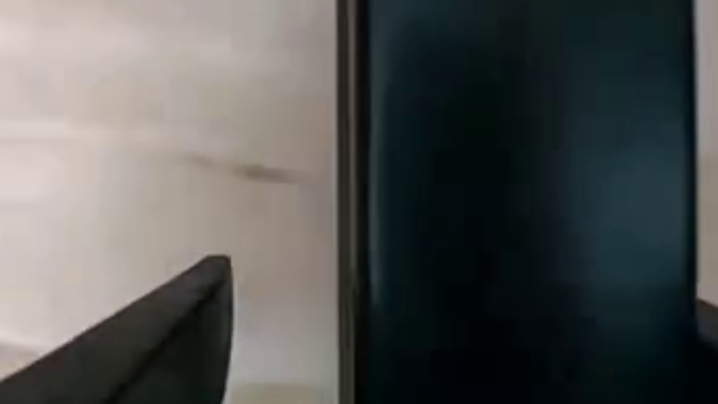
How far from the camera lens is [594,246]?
6.9cm

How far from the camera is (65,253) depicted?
122 millimetres

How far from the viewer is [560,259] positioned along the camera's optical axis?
0.226ft

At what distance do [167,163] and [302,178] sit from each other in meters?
0.02

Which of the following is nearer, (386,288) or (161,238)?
(386,288)

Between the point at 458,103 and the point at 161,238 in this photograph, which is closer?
the point at 458,103

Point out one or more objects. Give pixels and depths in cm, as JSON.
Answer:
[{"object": "dark stand post", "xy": [519, 140], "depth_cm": 6.8}]

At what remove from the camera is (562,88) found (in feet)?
0.22

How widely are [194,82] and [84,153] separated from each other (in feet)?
0.08

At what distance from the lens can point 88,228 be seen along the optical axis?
4.76 inches

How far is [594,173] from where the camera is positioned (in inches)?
2.70

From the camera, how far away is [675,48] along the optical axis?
6.8 cm

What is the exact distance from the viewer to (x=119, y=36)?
113mm

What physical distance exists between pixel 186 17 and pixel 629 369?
0.282 feet

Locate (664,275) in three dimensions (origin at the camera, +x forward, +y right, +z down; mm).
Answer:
(70, 31, 7)

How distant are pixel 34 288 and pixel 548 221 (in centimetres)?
9.8

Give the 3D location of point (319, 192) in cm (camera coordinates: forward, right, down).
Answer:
(11.9, -0.7, -0.2)

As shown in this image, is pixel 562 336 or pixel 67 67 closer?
pixel 562 336
